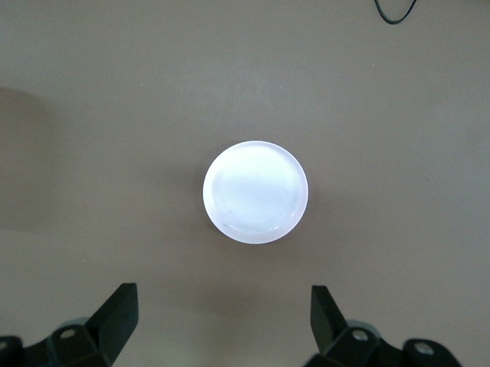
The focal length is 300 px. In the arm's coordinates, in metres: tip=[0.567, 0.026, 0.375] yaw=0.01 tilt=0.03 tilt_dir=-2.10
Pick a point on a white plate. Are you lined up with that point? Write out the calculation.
White plate: pixel (256, 185)
Going straight down, the gripper lands at: (242, 188)
Error right in the picture ~ 0.025 m
Error up in the picture ~ 0.005 m
Picture right, in the arm's axes = (cos(yaw), sin(yaw)) = (cos(0.01), sin(0.01)) = (1.000, 0.010)
Picture up, in the arm's axes = (-sin(yaw), cos(yaw)) = (-0.010, 1.000)
Move = error right * picture right + error up * picture up = 0.025 * (1.000, 0.010) + 0.005 * (-0.010, 1.000) = (0.025, 0.005) m
Goal = tip + move = (0.567, 0.026) + (0.025, 0.005) = (0.592, 0.031) m
Distance to move = sqrt(0.025**2 + 0.005**2) = 0.025 m
Lined up (within 0.02 m)? 0.025 >= 0.02, so no
